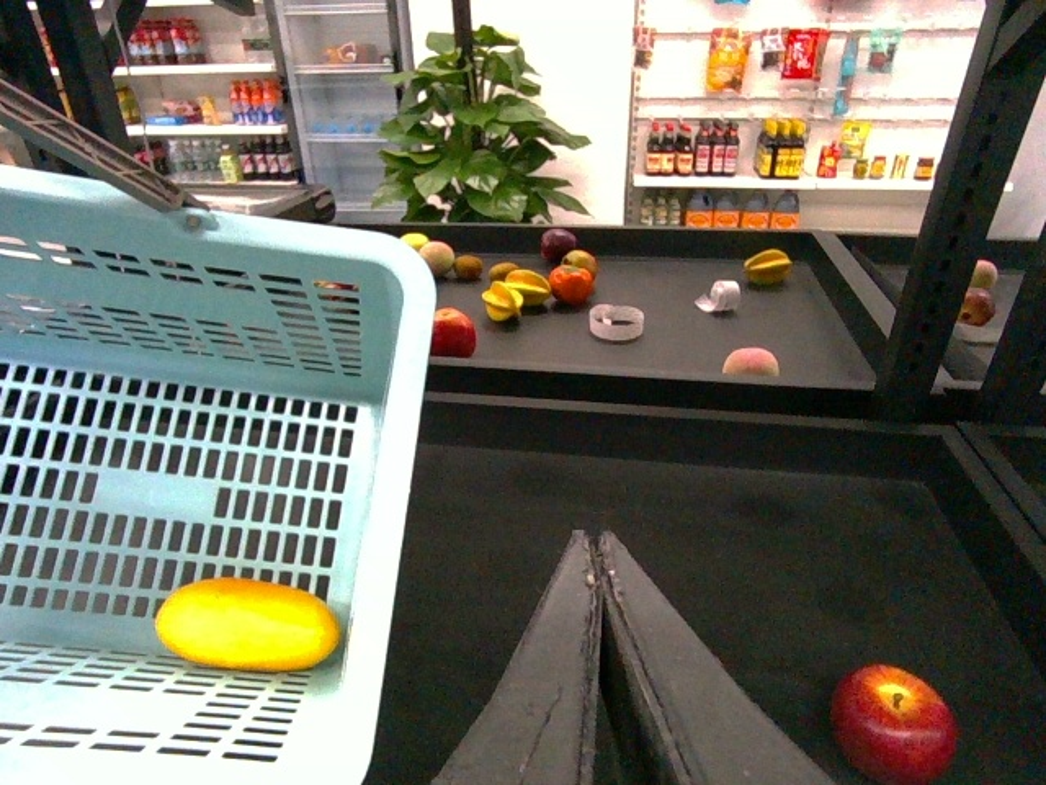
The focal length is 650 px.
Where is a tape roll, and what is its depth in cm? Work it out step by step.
Location: (616, 321)
Edge pixels: (589, 323), (643, 323)
Apparent size = 643 - 589 = 54 px
Actual size ~ 9.3 cm
Depth = focal length * actual size / apparent size = 650 * 9.3 / 54 = 111.9 cm
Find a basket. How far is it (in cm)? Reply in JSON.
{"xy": [198, 327], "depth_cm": 42.7}
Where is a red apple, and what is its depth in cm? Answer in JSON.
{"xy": [894, 723], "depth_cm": 45.5}
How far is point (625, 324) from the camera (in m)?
1.142
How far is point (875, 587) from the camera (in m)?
0.636
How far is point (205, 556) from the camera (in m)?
0.462
